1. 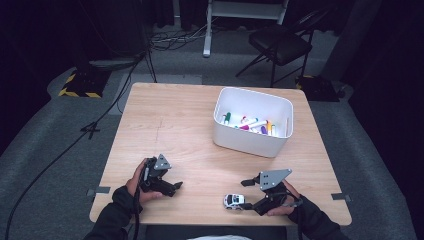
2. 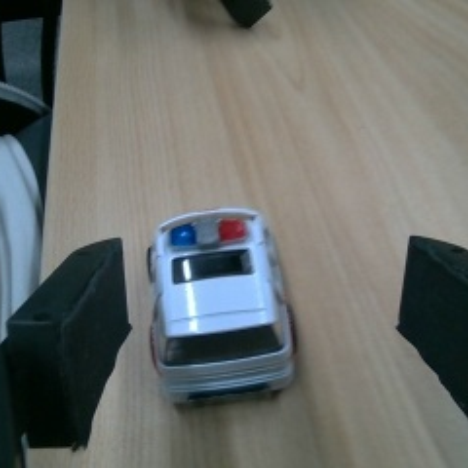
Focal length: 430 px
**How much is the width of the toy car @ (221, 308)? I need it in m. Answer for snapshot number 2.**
Approximately 0.036 m

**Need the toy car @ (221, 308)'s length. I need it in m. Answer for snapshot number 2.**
Approximately 0.052 m

